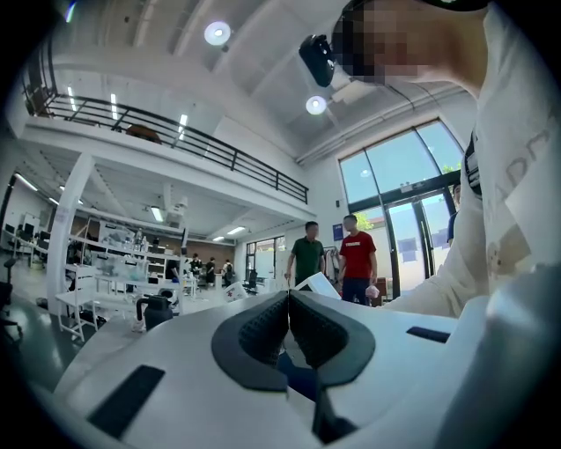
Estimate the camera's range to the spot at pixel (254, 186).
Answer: approximately 276.2 cm
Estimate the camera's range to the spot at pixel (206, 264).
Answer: approximately 593.6 cm
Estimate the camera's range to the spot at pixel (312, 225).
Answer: approximately 215.4 cm
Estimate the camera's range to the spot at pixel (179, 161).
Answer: approximately 180.6 cm
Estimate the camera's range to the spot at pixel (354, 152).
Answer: approximately 385.4 cm
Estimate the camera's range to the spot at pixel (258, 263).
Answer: approximately 605.9 cm
